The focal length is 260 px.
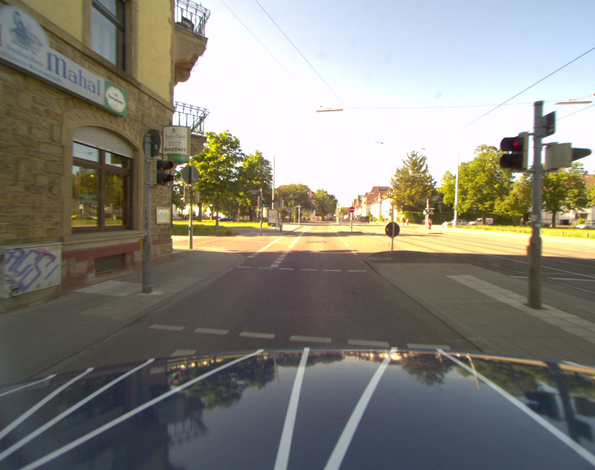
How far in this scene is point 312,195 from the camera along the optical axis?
2960 inches

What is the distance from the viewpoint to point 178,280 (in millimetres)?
7082

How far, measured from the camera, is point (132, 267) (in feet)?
23.4

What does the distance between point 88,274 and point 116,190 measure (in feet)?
7.92

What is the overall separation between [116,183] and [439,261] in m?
10.2

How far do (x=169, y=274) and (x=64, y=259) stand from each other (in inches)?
99.2

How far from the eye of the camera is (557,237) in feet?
69.5

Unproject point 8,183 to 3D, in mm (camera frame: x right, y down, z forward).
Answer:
(-4789, -878, 4456)

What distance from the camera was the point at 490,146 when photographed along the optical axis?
128ft

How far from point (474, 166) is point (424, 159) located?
21425 mm

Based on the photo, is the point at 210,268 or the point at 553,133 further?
the point at 210,268

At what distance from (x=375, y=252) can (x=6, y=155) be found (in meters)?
11.1

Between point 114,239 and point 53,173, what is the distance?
1902 millimetres

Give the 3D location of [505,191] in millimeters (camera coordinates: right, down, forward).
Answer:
(30985, -6478, 36808)

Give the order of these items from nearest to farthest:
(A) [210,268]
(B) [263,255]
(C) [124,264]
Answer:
(C) [124,264] → (A) [210,268] → (B) [263,255]

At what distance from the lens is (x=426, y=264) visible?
8.27 m

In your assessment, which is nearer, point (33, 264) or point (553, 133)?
point (553, 133)

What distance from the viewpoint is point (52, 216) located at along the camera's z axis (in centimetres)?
515

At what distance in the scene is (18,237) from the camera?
4647 millimetres

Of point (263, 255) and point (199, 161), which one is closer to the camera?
point (263, 255)

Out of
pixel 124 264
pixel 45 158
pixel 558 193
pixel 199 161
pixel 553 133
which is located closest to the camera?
pixel 553 133

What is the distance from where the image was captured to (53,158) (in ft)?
16.6

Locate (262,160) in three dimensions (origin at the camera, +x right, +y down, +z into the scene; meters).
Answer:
(-6.35, -14.02, 47.81)
